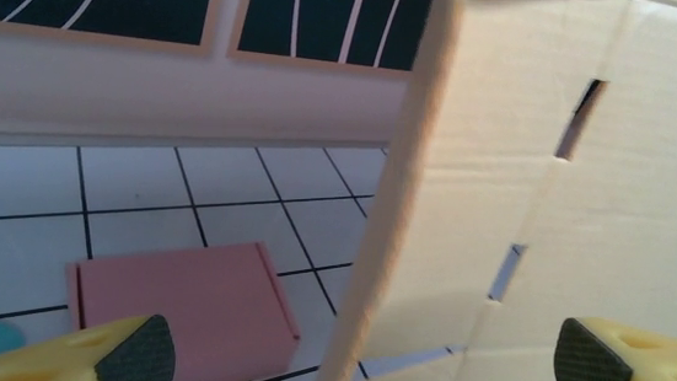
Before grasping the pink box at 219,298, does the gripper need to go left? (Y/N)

Y

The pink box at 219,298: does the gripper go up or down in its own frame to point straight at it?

down

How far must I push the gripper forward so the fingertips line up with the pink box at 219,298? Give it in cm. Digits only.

22.4

